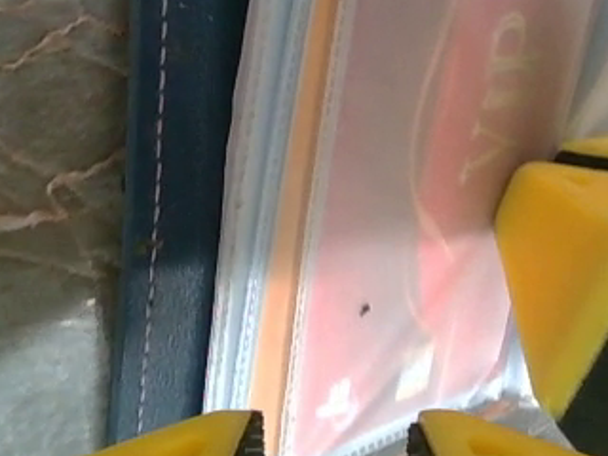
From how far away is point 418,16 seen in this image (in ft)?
0.34

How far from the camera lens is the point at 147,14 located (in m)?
0.09

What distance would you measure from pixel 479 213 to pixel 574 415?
3.6cm

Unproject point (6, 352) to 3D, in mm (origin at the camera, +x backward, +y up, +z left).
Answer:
(-101, -16, 39)

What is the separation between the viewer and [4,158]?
0.295 feet

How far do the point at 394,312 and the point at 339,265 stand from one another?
0.02m

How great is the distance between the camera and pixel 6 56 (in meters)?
0.09

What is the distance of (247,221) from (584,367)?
53 millimetres

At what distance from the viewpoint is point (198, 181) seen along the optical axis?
102 millimetres

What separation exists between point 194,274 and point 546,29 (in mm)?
70

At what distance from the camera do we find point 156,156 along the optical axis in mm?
97

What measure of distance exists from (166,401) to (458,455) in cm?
5.3

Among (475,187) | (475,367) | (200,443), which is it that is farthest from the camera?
(475,367)

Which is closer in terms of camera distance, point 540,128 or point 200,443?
point 200,443

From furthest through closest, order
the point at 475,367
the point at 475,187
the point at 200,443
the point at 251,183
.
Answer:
1. the point at 475,367
2. the point at 475,187
3. the point at 251,183
4. the point at 200,443

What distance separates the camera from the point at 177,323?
0.362ft

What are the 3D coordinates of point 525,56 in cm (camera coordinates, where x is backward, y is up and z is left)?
(-12.1, 2.9, -3.7)

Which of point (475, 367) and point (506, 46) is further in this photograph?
point (475, 367)

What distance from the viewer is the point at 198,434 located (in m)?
0.08

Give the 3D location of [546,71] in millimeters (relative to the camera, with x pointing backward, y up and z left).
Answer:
(-126, 27, -42)

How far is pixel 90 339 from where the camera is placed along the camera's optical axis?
4.24 inches

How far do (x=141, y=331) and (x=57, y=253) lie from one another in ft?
0.06

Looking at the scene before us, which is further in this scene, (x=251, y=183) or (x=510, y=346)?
(x=510, y=346)
